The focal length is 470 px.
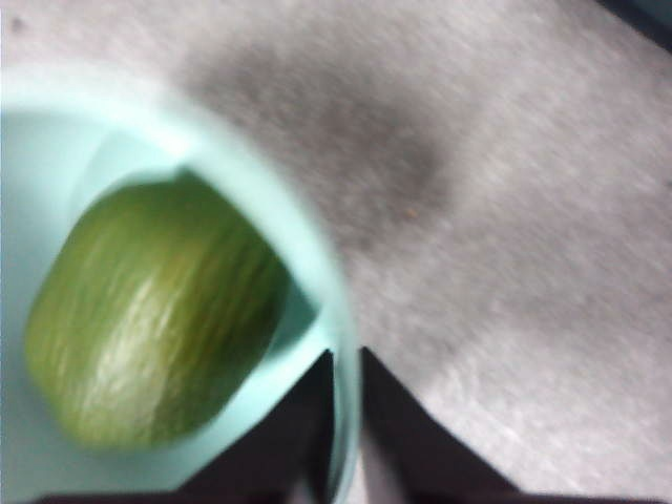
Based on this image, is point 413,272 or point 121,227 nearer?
point 121,227

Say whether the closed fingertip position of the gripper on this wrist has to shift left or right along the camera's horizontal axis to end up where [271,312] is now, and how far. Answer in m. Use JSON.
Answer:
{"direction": "left", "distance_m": 0.020}

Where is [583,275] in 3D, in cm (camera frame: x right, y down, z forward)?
(6.6, 0.7, 13.1)

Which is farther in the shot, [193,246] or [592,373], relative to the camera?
[592,373]

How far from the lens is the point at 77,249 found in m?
0.111

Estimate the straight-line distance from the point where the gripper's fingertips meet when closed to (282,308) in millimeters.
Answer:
23

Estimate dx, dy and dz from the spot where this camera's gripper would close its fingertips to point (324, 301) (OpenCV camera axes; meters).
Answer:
(-0.007, -0.014, 0.019)

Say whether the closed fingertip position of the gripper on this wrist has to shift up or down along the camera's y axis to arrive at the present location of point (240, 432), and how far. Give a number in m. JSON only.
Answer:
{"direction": "down", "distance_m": 0.026}

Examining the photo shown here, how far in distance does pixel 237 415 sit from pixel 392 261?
6.6 cm

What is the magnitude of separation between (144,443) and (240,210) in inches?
2.34

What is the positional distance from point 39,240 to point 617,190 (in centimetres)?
16.2

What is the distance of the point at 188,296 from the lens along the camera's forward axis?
0.351ft

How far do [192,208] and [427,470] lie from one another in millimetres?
78

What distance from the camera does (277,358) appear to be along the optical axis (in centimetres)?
14.5

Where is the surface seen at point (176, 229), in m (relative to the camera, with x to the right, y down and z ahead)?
(-0.039, -0.005, 0.110)

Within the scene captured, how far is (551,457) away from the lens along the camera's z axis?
5.65 inches

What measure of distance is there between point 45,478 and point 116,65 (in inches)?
4.80

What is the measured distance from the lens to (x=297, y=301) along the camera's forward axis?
0.456 ft

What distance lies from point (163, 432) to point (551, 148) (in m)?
0.121

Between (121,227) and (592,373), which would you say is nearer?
(121,227)

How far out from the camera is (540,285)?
5.27 inches

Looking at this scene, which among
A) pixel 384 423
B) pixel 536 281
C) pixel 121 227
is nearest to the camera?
pixel 384 423

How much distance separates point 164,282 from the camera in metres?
0.106

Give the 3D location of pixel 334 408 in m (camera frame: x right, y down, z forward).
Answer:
(-0.002, 0.037, 0.109)

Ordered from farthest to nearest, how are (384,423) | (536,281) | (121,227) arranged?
(536,281) > (121,227) > (384,423)

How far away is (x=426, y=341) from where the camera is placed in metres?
0.144

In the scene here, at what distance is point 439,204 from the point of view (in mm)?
135
